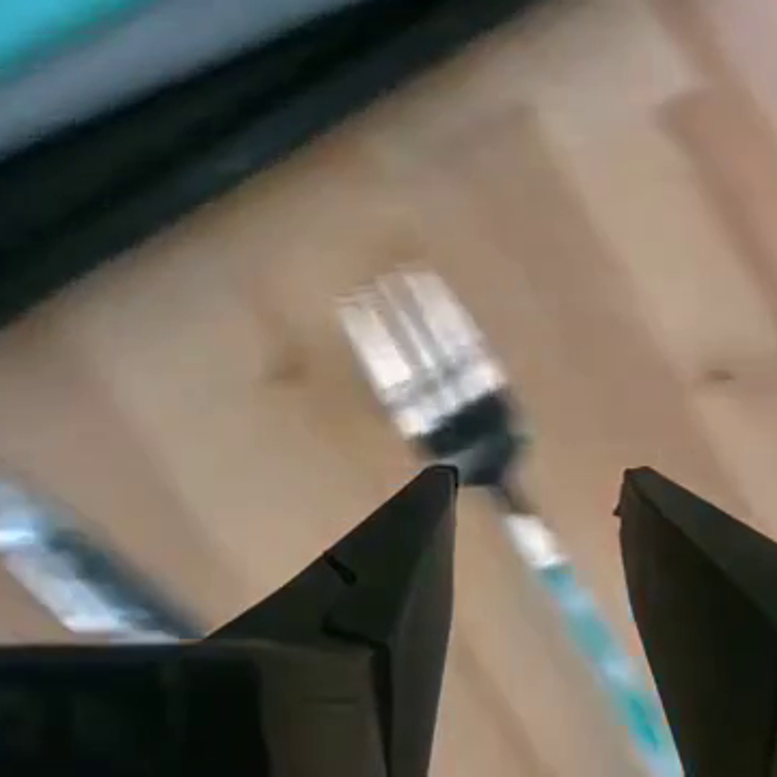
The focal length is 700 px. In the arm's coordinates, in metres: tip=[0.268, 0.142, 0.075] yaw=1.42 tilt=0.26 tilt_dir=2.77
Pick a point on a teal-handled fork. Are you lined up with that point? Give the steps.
Teal-handled fork: pixel (450, 411)
Where the gripper would land: (503, 419)
Offset right in the picture ≈ -0.015 m
Offset up in the picture ≈ 0.003 m
Picture right, in the arm's axes = (cos(yaw), sin(yaw)) = (cos(1.42), sin(1.42)) = (0.150, 0.989)
Picture up, in the arm's axes = (-sin(yaw), cos(yaw)) = (-0.989, 0.150)
Move = offset right * picture right + offset up * picture up = -0.015 * (0.150, 0.989) + 0.003 * (-0.989, 0.150) = (-0.005, -0.014) m
New position = tip + move = (0.268, 0.142) + (-0.005, -0.014) = (0.263, 0.128) m
Length of the move = sqrt((-0.005)^2 + (-0.014)^2) = 0.015 m
Lined up (within 0.02 m)? 0.015 < 0.02, so yes
